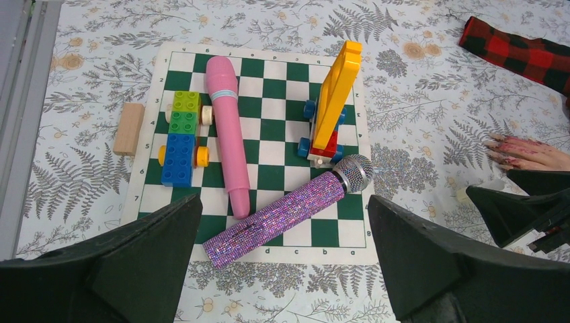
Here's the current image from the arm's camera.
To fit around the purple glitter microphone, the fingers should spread 4 cm.
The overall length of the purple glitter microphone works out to 23 cm.
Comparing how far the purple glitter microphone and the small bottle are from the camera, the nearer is the purple glitter microphone.
